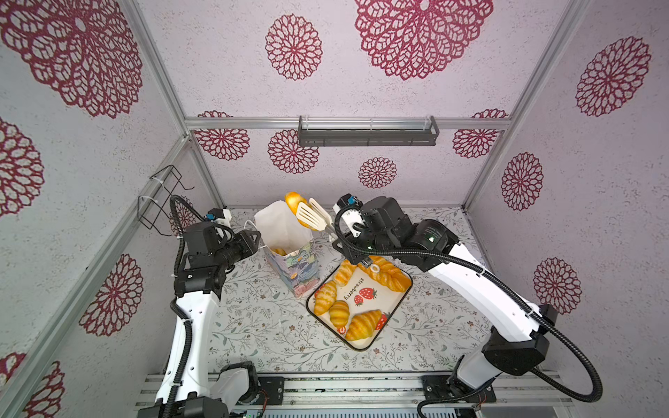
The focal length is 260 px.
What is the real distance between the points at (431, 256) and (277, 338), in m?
0.635
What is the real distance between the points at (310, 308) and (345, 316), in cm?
12.7
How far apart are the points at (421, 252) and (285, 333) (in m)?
0.615
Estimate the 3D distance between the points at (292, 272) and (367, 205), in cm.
42.3
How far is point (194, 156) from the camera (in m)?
1.024
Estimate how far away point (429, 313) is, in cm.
91.3
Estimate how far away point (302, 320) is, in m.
0.899
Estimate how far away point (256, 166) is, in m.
1.110
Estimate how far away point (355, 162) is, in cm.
111.3
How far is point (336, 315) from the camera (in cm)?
87.5
